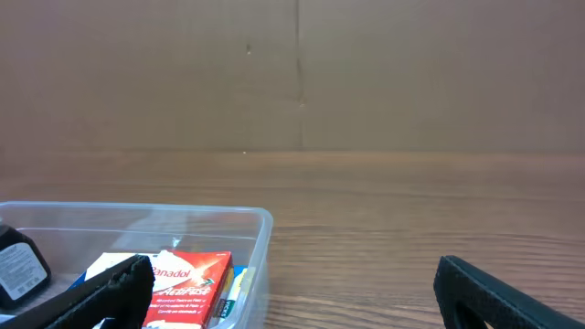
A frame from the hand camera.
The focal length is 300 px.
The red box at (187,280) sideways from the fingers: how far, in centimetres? 8.6 cm left
